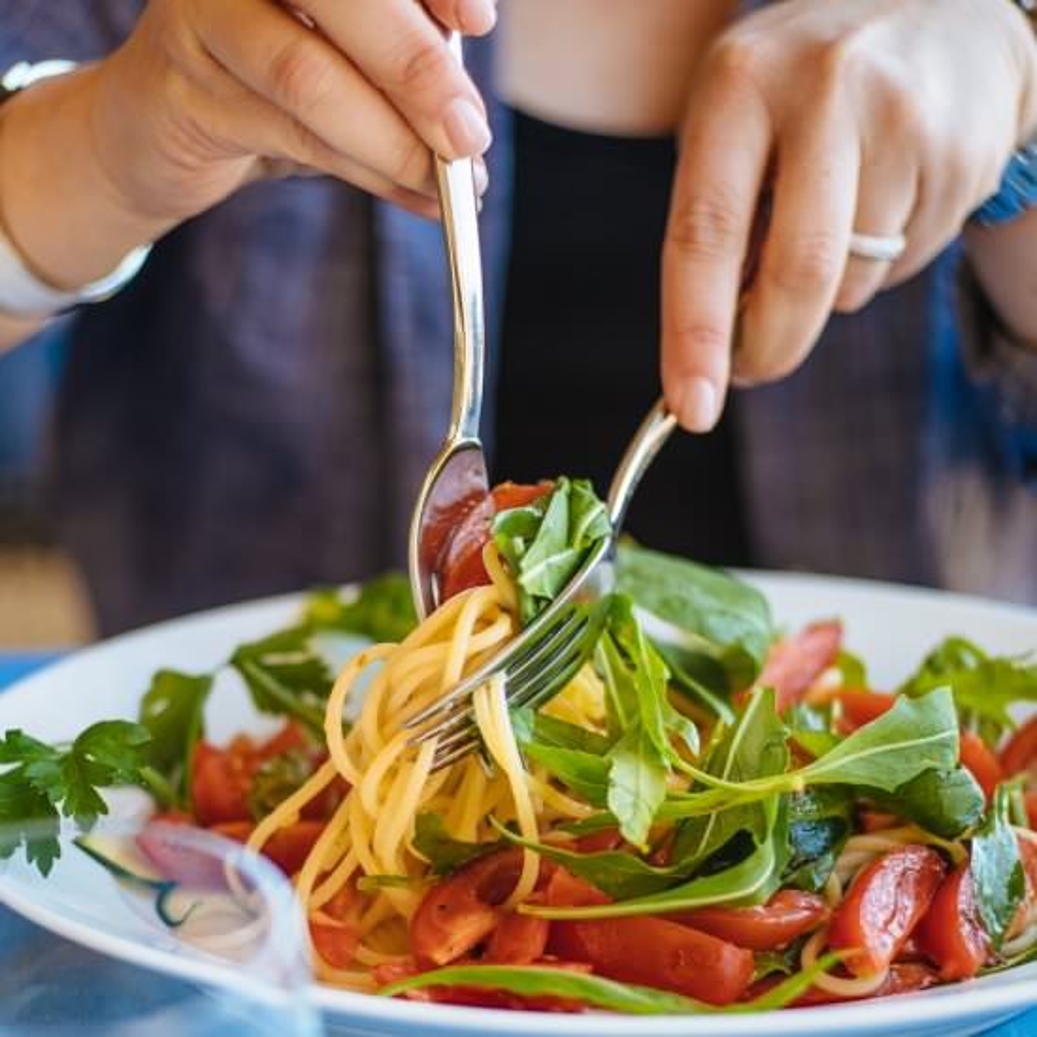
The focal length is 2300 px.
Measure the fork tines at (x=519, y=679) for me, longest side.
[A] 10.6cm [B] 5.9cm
[B]
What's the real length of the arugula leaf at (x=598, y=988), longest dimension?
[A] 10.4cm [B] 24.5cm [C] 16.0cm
[A]
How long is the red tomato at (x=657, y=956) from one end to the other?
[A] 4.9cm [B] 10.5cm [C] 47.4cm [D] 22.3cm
[A]
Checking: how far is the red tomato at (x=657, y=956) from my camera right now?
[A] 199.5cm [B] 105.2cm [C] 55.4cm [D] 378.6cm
[C]
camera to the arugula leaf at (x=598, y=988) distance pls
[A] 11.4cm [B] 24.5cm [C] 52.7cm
[C]
